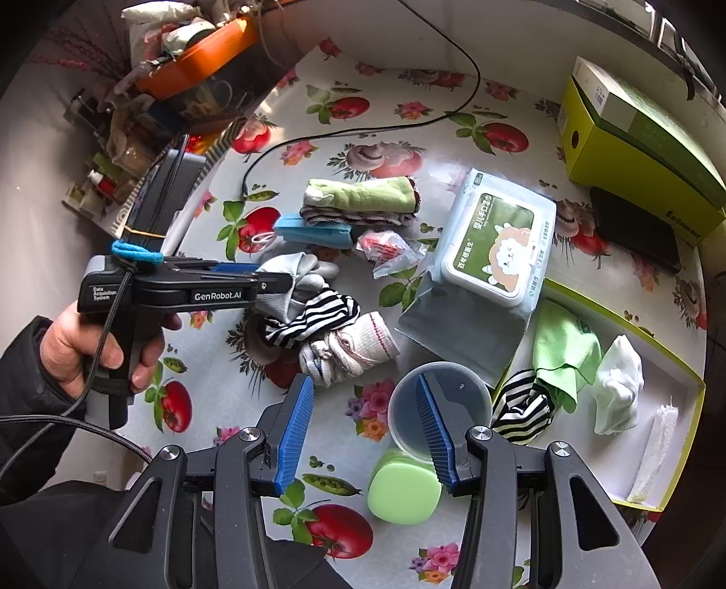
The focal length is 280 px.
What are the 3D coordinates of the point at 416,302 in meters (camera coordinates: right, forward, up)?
(0.042, 0.214, 0.004)

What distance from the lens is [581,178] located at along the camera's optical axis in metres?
0.244

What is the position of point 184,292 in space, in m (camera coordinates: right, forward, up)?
(-0.106, 0.143, 0.009)

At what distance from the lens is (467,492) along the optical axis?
0.215ft

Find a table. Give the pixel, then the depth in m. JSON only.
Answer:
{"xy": [454, 91], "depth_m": 0.342}

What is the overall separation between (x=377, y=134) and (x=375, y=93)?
0.420 ft

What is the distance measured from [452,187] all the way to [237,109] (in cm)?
49.6

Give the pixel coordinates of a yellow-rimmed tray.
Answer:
(681, 376)

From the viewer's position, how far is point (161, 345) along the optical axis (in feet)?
0.559

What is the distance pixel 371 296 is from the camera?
0.268 m

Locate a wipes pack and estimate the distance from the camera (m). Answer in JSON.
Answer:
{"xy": [490, 254], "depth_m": 0.185}

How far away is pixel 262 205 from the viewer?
34.0 centimetres

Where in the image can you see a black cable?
(363, 129)

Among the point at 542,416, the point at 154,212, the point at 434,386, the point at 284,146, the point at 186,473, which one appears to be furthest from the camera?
the point at 284,146

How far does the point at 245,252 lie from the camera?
0.323m

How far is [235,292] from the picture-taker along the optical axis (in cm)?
17.0

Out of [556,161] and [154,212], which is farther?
[556,161]

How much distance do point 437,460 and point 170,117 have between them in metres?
0.784

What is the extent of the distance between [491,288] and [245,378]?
25.2 cm

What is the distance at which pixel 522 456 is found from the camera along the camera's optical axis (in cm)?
6.9

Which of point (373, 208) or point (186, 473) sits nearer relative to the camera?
point (186, 473)

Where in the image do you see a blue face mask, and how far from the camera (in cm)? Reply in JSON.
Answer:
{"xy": [318, 234], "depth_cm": 26.9}

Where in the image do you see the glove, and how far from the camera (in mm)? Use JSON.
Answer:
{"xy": [295, 281], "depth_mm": 250}
